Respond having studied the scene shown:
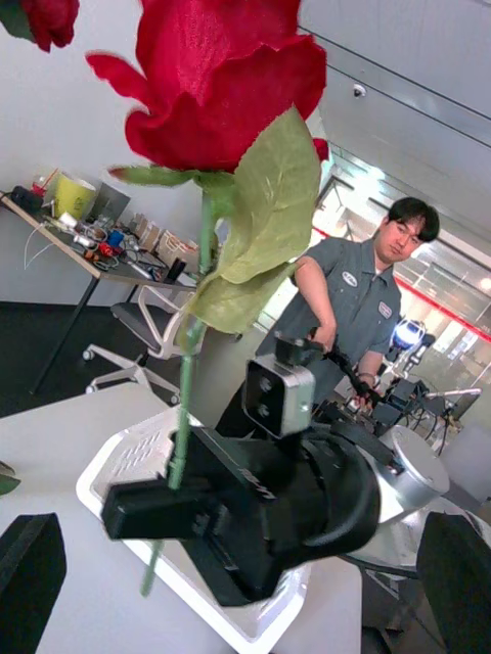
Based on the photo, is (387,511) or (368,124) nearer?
(387,511)

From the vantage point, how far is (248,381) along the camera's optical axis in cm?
26.3

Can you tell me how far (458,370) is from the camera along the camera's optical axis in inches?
182.86

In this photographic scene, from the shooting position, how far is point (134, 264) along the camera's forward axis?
8.056 feet

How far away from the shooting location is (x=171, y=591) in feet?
1.936

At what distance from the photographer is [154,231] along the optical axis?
9.749ft

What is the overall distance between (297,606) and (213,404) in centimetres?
266.2

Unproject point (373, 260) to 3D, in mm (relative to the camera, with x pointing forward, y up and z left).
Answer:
(1466, 247, -478)

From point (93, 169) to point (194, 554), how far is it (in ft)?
8.688

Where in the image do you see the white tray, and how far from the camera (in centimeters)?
(124, 464), 71.4 centimeters

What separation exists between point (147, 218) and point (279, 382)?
3.140m

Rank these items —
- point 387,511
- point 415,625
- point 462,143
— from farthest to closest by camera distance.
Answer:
1. point 462,143
2. point 415,625
3. point 387,511

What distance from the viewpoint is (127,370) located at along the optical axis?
263.0 centimetres

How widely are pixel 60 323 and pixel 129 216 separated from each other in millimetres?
930

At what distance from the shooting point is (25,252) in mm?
2436

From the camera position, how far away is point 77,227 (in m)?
2.243

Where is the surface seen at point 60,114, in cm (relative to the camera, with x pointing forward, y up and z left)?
(210.5, 112.9, 96.7)

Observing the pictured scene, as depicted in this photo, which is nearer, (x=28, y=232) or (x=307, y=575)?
(x=307, y=575)
